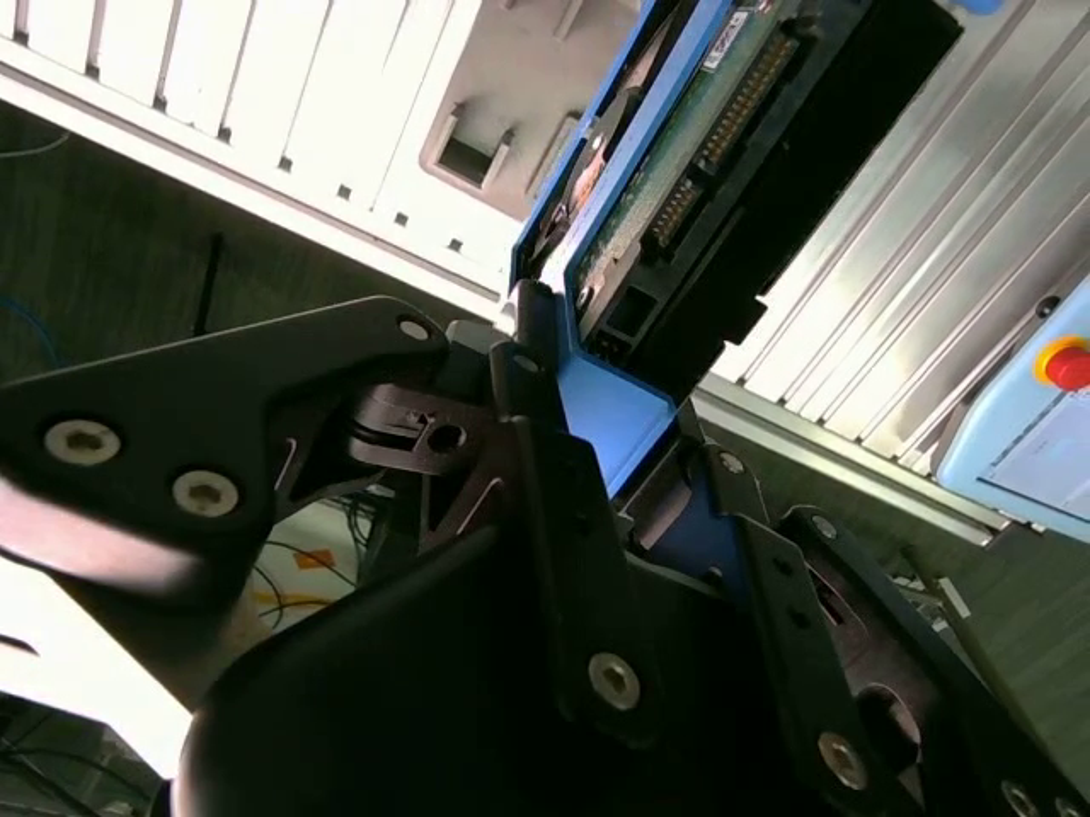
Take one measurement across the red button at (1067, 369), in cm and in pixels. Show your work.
True span ≈ 2.9 cm
Edge pixels: (1067, 348), (1067, 390)
Apparent span = 390 − 348 = 42 px
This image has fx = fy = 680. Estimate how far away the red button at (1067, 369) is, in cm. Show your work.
Distance = focal length × true span / apparent span = 680 × 2.9 / 42 = 47.0 cm
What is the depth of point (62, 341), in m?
1.400
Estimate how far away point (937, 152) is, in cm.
43.1
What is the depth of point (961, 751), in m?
0.087
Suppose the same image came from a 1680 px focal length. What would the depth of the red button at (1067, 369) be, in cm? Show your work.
Distance = focal length × true span / apparent span = 1680 × 2.9 / 42 = 116.0 cm
